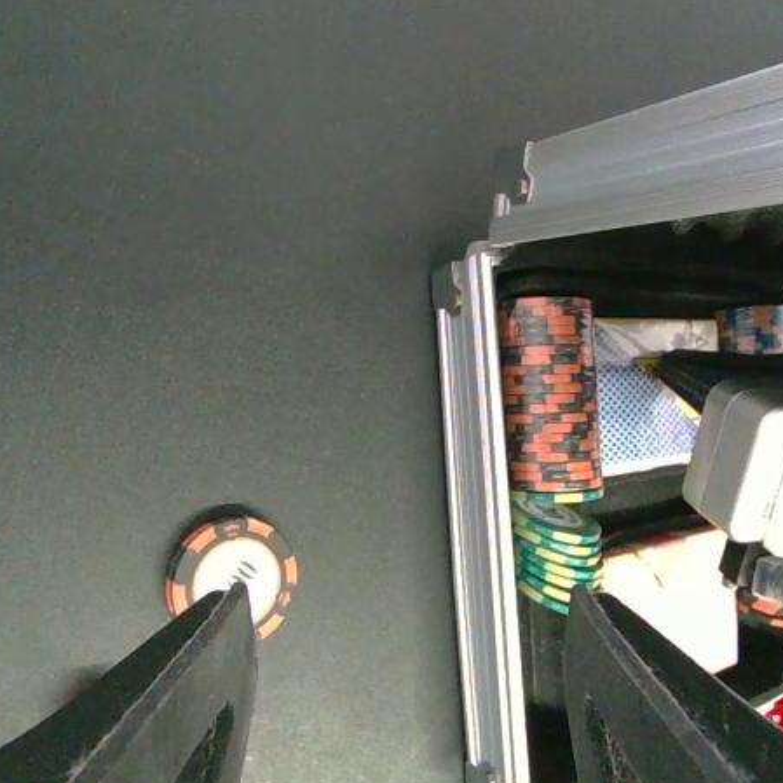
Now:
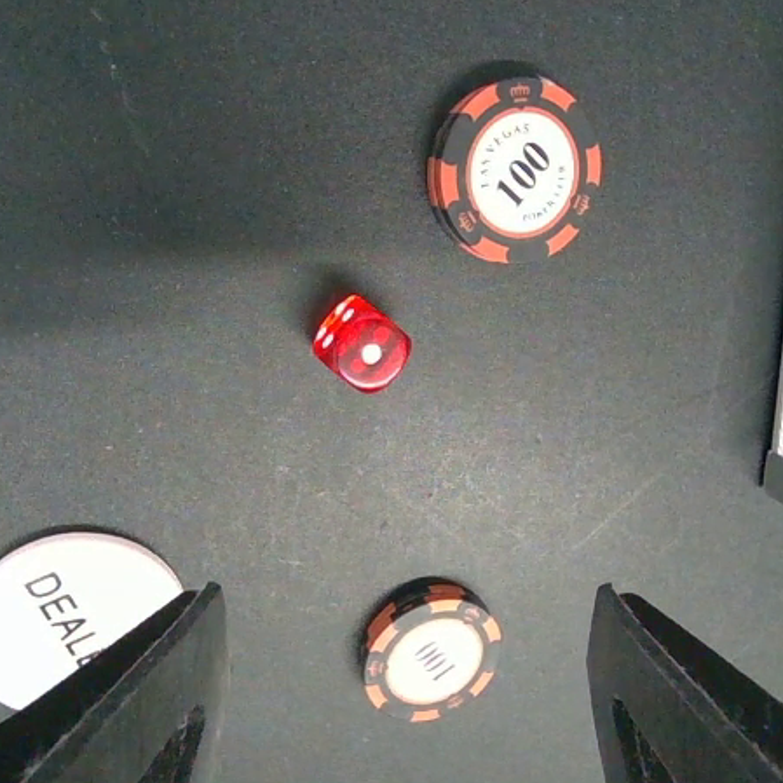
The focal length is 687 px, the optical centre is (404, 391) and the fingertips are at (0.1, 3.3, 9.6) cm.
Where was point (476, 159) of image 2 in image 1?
[200, 578]
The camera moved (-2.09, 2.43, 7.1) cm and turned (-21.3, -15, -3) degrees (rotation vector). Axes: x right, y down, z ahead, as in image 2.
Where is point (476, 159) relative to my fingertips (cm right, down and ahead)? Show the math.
In image 1: (200, 578)
Lens distortion: small
With the camera's turn undone = (200, 578) rotated by (21.3, 15, 3) degrees = (388, 309)
Parallax in y = 309 − 159 = 150 px
Pixels from centre = 309 − 391 = -82 px
Depth = (focal length × move down − pixels from centre × move ahead) ÷ parallax = (687 × 2.43 − (-82) × 7.1) ÷ 150 = (1669.41 − (-582.2)) ÷ 150 = 2251.61 ÷ 150 = 15.0 cm
Right of the camera = (x − centre x) × depth ÷ focal length = (476 − 404) × 15.0 ÷ 687 = 1.6 cm
Down from the camera = (y − centre y) × depth ÷ focal length = (159 − 391) × 15.0 ÷ 687 = -5.1 cm
From the fingertips = (right, down, depth) − fingertips = (1.6, -5.1, 15.0) − (0.1, 3.3, 9.6) = (1.5, -8.4, 5.4) cm
Between the fingers? no
